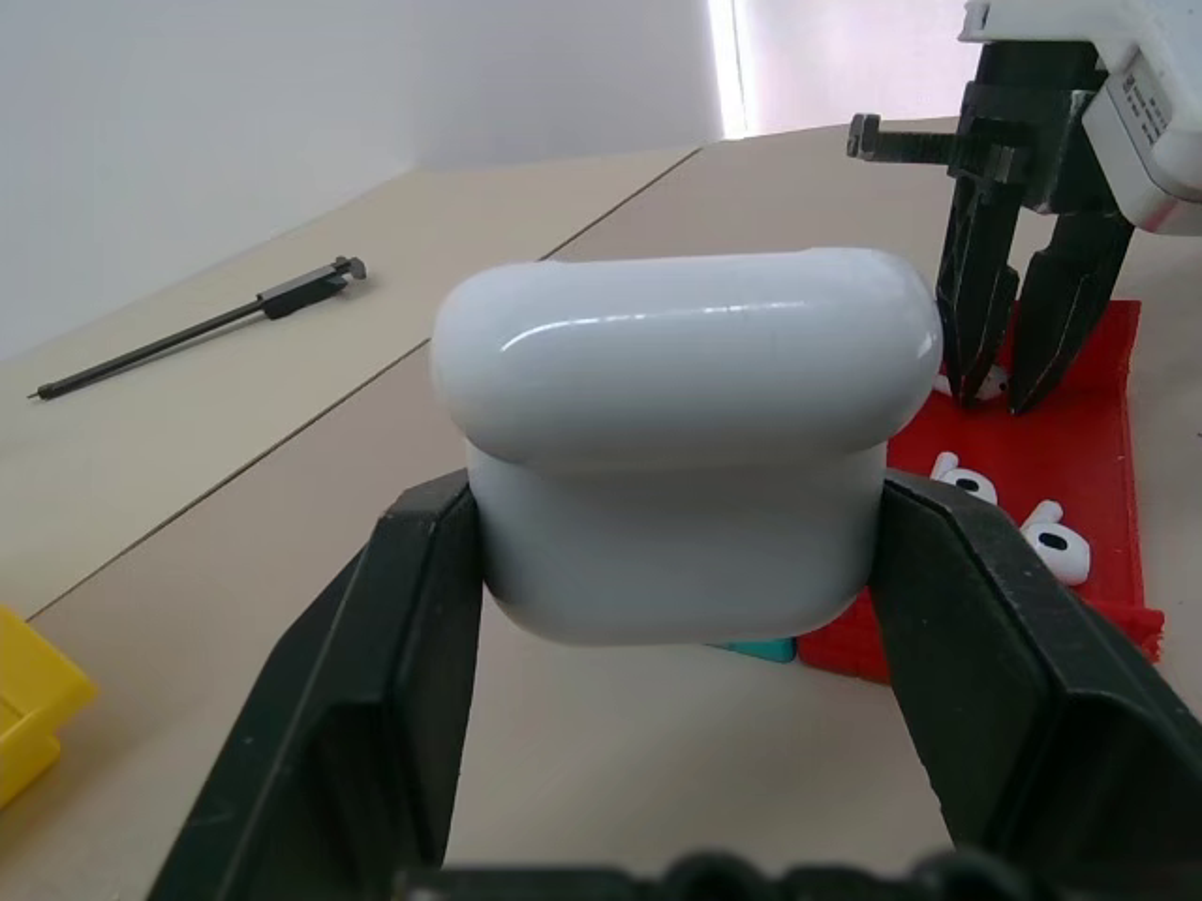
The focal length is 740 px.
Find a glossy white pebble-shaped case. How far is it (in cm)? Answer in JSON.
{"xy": [678, 423], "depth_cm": 7.3}
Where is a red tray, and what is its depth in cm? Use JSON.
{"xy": [1062, 451], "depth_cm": 21.8}
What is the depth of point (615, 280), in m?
0.075
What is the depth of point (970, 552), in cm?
7.2
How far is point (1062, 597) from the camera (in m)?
0.066
